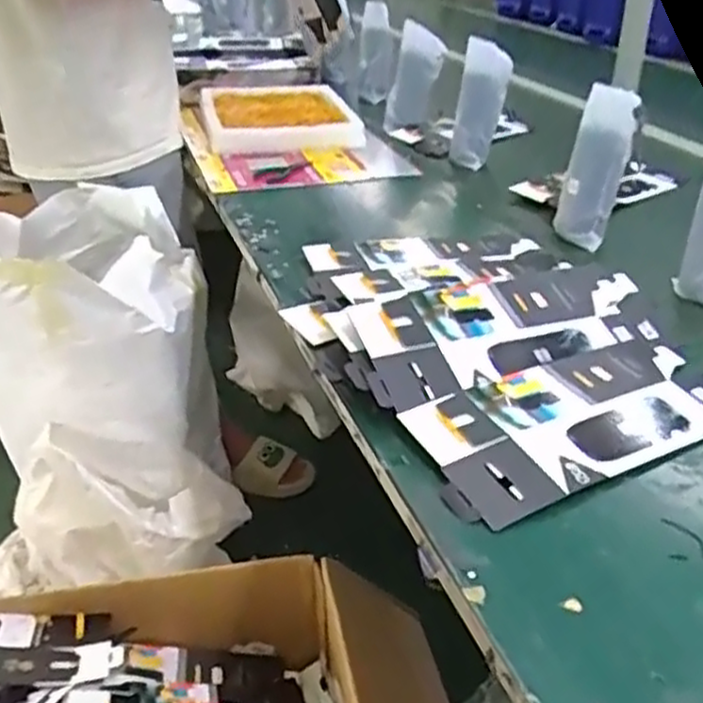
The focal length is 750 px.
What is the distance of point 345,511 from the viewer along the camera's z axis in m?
1.673

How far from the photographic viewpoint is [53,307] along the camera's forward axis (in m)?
1.131

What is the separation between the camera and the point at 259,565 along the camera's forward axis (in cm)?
94.2

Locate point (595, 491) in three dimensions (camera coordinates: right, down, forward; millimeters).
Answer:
(199, 114, 610)

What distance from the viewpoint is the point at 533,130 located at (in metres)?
1.594

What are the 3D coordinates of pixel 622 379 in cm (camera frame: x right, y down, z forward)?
(26.5, 2.7, 72.8)

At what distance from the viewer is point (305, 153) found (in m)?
1.424

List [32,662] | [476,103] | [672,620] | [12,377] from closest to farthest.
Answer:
[672,620], [32,662], [12,377], [476,103]

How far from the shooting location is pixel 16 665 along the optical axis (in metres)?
0.793

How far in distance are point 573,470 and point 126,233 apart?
0.989m

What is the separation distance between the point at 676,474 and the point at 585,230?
516mm

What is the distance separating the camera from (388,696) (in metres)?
0.910

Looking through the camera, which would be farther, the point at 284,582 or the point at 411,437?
the point at 284,582

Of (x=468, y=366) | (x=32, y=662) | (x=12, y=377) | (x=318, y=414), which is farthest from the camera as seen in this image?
(x=318, y=414)

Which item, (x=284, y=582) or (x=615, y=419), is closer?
(x=615, y=419)

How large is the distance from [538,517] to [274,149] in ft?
3.412

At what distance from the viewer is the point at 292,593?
38.04 inches

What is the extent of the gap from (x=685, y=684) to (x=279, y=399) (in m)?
1.498

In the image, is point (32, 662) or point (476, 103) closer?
point (32, 662)

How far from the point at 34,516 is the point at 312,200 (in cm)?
67.4

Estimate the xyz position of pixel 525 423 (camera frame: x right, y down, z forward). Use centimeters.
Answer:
(15.4, 6.4, 66.1)

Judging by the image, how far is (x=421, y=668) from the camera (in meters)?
0.908

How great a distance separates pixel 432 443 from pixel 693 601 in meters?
0.229
